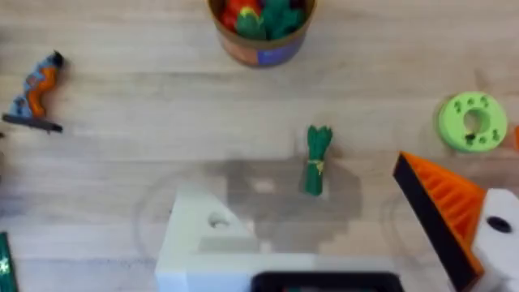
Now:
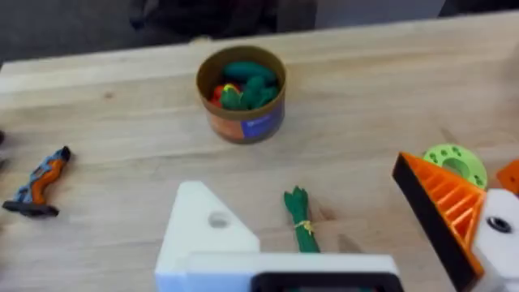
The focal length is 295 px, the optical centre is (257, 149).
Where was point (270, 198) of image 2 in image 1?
[280, 131]
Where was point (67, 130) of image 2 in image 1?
[54, 30]
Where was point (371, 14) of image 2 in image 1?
out of view
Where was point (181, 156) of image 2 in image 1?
[187, 75]
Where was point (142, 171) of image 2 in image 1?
[145, 88]
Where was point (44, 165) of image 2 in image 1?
[36, 73]
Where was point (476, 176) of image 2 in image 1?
[495, 130]
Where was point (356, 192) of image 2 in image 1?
[368, 134]
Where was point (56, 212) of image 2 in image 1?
[59, 129]
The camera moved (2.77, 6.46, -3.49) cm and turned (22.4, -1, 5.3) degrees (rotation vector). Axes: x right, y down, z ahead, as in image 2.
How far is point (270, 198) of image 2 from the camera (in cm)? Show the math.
In image 1: (280, 131)
Lens distortion: small
Without the rotation = (280, 131) rotated by (-22.4, 1, -5.3) degrees = (290, 247)
Shift in y = 247 - 198 = 49 px
Pixels from centre = 247 - 149 = 98 px
Depth = (focal length * move down - pixels from centre * move ahead) / shift = (295 * 6.46 - 98 * (-3.49)) / 49 = (1905.7 - (-342.02)) / 49 = 2247.72 / 49 = 45.9 cm
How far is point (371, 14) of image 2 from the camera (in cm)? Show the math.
In image 1: out of view, so can't triangulate
Estimated depth ≈ 117.6 cm
